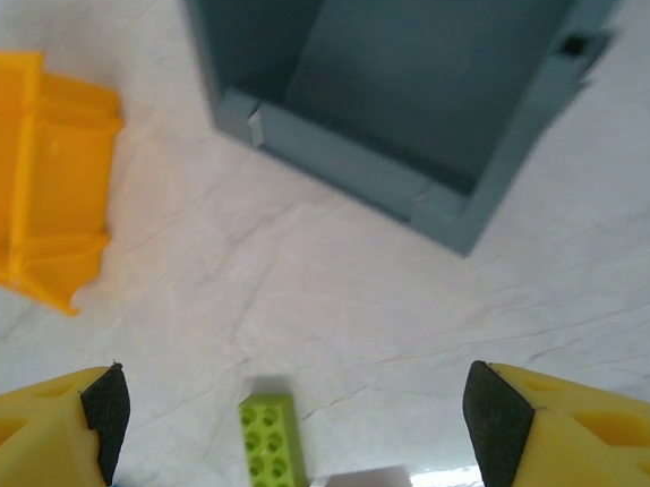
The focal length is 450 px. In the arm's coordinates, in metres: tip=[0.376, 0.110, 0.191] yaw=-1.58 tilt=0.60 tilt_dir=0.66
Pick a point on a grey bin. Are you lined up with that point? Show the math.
Grey bin: at (407, 61)
Where the gripper would land if lowered straight down: (415, 280)
Offset right in the picture ≈ -0.002 m
Offset up in the picture ≈ 0.124 m
Picture right, in the arm's axes = (cos(yaw), sin(yaw)) = (cos(-1.58), sin(-1.58)) = (-0.009, -1.000)
Picture up, in the arm's axes = (-sin(yaw), cos(yaw)) = (1.000, -0.009)
Move = offset right · picture right + offset up · picture up = -0.002 · (-0.009, -1.000) + 0.124 · (1.000, -0.009) = (0.124, 0.001) m
New position = tip + move = (0.376, 0.110) + (0.124, 0.001) = (0.500, 0.111) m
Length of the move = √(0.124² + 0.001²) = 0.124 m
Lined up (within 0.02 m)? 0.124 ≥ 0.02, so no
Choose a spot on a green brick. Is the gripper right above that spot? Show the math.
Green brick: at (272, 446)
Where the gripper would land if lowered straight down: (415, 280)
Offset right in the picture ≈ -0.087 m
Offset up in the picture ≈ -0.108 m
Picture right, in the arm's axes = (cos(yaw), sin(yaw)) = (cos(-1.58), sin(-1.58)) = (-0.009, -1.000)
Picture up, in the arm's axes = (-sin(yaw), cos(yaw)) = (1.000, -0.009)
Move = offset right · picture right + offset up · picture up = -0.087 · (-0.009, -1.000) + (-0.108) · (1.000, -0.009) = (-0.107, 0.088) m
New position = tip + move = (0.376, 0.110) + (-0.107, 0.088) = (0.269, 0.198) m
Length of the move = √((-0.107)² + 0.088²) = 0.139 m
Lined up (within 0.02 m)? 0.139 ≥ 0.02, so no
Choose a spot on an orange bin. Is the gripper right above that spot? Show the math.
Orange bin: at (22, 173)
Where the gripper would land if lowered straight down: (415, 280)
Offset right in the picture ≈ -0.224 m
Offset up in the picture ≈ 0.066 m
Picture right, in the arm's axes = (cos(yaw), sin(yaw)) = (cos(-1.58), sin(-1.58)) = (-0.009, -1.000)
Picture up, in the arm's axes = (-sin(yaw), cos(yaw)) = (1.000, -0.009)
Move = offset right · picture right + offset up · picture up = -0.224 · (-0.009, -1.000) + 0.066 · (1.000, -0.009) = (0.068, 0.223) m
New position = tip + move = (0.376, 0.110) + (0.068, 0.223) = (0.444, 0.333) m
Length of the move = √(0.068² + 0.223²) = 0.233 m
Lined up (within 0.02 m)? 0.233 ≥ 0.02, so no
